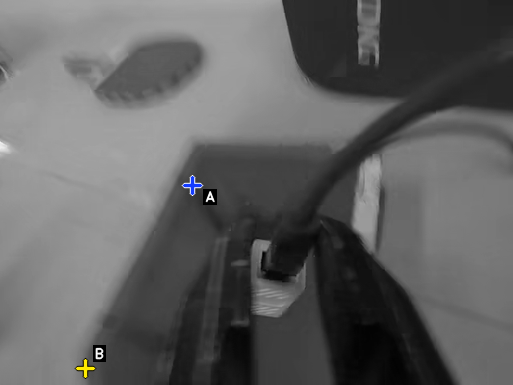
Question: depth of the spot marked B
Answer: about 15 cm

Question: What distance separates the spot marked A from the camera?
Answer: about 21 cm

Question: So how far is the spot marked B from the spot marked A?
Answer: about 11 cm

